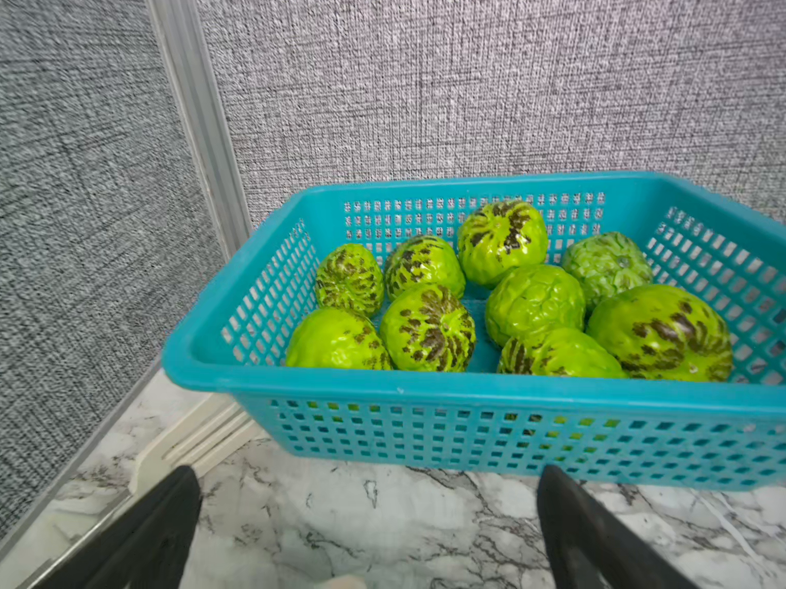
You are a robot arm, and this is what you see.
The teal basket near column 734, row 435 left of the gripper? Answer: No
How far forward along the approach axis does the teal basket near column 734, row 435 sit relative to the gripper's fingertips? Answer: 4.2 centimetres
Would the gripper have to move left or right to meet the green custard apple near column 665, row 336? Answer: Right
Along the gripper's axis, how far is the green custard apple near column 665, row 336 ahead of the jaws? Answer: 9.9 centimetres
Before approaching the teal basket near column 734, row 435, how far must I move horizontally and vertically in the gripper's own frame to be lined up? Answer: Right 16.0 centimetres, down 3.2 centimetres
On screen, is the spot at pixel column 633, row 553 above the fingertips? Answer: No
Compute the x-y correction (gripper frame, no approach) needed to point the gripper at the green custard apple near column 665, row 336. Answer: Right 17.2 centimetres, down 2.4 centimetres
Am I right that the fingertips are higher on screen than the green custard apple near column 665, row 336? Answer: No
